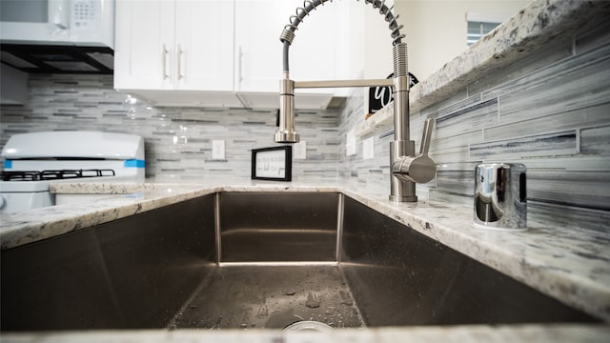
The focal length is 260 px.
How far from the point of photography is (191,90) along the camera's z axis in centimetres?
147

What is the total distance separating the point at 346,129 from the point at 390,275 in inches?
48.1

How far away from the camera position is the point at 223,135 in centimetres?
182

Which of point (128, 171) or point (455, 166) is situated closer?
point (455, 166)

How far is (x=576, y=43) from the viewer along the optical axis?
0.99 ft

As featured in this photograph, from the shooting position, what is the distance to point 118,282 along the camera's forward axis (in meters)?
0.42

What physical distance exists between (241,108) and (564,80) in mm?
1722

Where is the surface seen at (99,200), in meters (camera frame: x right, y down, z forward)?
(-0.37, 0.05, 0.47)

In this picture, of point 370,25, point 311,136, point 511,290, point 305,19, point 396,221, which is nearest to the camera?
point 511,290

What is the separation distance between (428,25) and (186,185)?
4.44ft

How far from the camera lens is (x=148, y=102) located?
174 cm

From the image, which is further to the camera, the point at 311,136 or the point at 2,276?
the point at 311,136

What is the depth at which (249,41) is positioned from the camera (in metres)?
1.50

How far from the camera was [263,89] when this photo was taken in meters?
1.50

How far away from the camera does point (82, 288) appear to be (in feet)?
1.10

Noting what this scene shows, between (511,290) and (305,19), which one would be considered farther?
(305,19)

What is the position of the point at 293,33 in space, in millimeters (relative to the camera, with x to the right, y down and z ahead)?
(-31, -356, 670)

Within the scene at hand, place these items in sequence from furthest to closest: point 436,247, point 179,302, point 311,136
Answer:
point 311,136 → point 179,302 → point 436,247

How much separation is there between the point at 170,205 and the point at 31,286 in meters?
0.34

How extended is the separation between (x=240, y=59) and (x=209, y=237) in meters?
1.06

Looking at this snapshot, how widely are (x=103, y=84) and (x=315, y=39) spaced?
1.50 metres

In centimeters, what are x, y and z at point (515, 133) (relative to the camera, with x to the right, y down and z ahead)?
(32, -6, 39)

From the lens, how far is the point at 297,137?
0.67 m
